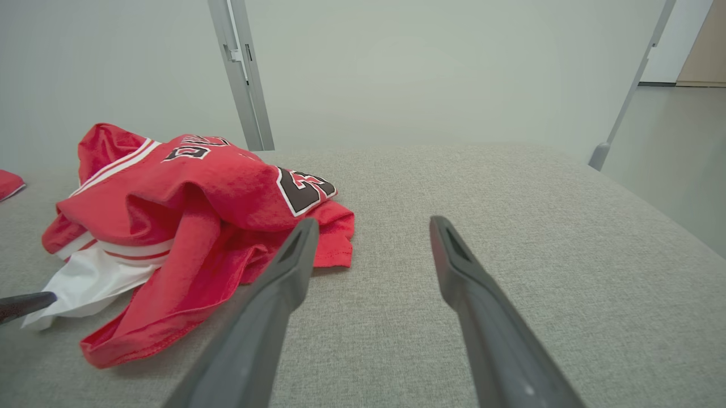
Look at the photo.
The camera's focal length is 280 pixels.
Question: Need to know how much deeper the surface at column 211, row 124 is than the surface at column 564, row 264.
(A) 50 centimetres (B) 99 centimetres
Answer: A

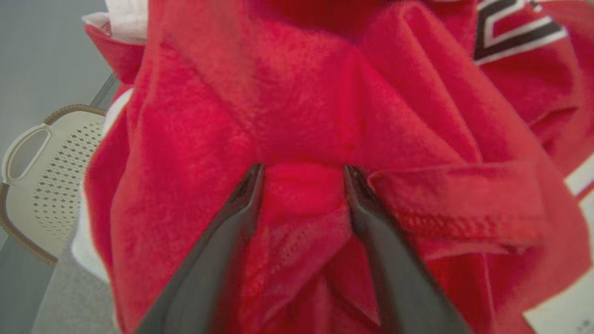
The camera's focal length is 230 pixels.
Question: Need to know how much deeper the surface at column 53, row 160 is than the surface at column 80, row 303.
(A) 15 centimetres (B) 8 centimetres (C) 29 centimetres
Answer: C

